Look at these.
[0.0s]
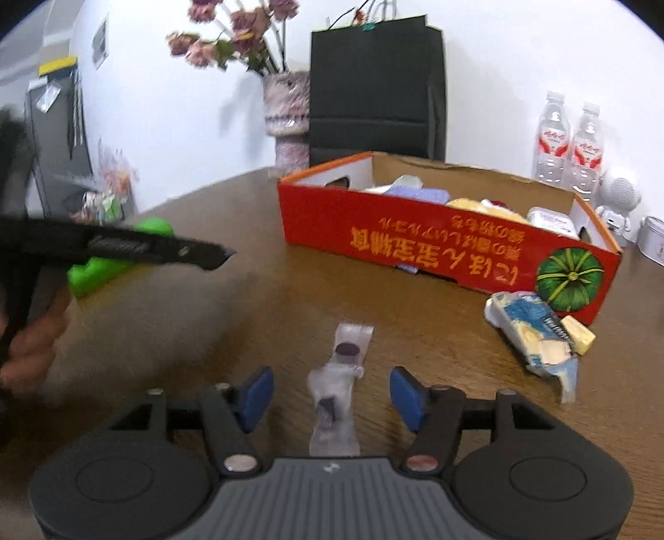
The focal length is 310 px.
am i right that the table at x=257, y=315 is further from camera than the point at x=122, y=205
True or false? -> false
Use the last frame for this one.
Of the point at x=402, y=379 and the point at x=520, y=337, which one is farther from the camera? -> the point at x=520, y=337
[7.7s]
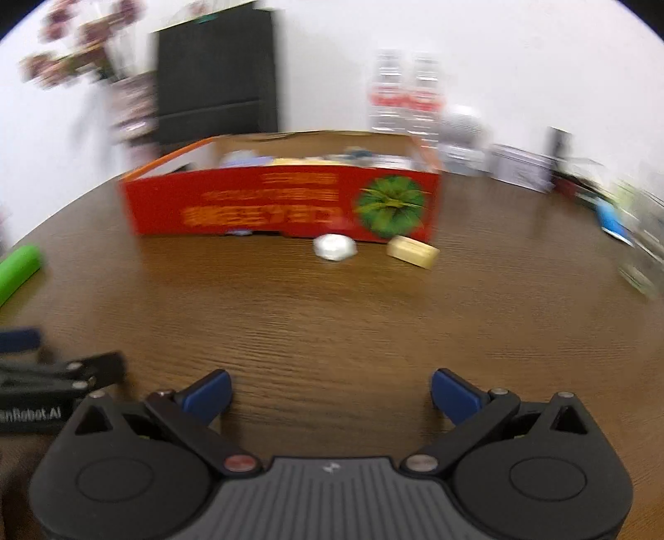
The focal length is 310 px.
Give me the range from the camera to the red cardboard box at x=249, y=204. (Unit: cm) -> 26.8 cm
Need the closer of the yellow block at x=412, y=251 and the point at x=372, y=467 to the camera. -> the point at x=372, y=467
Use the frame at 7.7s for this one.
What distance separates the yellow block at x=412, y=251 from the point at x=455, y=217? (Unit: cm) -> 13.5 cm
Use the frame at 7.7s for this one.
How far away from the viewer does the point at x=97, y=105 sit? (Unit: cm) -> 53.0 cm
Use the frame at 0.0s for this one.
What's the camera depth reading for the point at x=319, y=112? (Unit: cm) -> 51.2 cm
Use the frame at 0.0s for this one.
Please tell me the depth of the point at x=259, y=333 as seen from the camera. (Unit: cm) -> 21.9 cm
